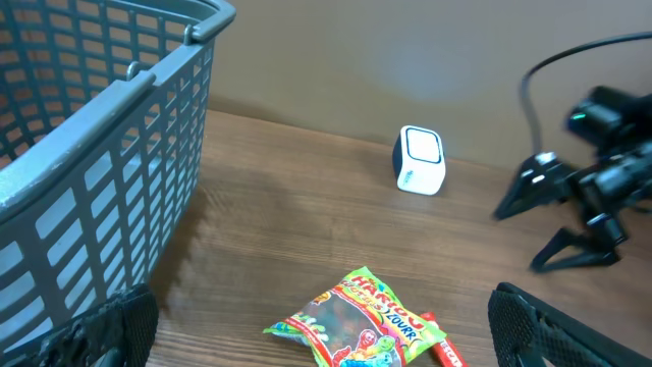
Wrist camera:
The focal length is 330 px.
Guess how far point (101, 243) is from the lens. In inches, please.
8.8 inches.

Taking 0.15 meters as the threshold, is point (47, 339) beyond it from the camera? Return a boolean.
False

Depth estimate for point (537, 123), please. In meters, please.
0.753 meters.

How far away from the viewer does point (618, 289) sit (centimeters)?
57.4 centimeters.

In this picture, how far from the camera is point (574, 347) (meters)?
0.063 meters.

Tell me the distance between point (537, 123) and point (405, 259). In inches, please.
19.7 inches.

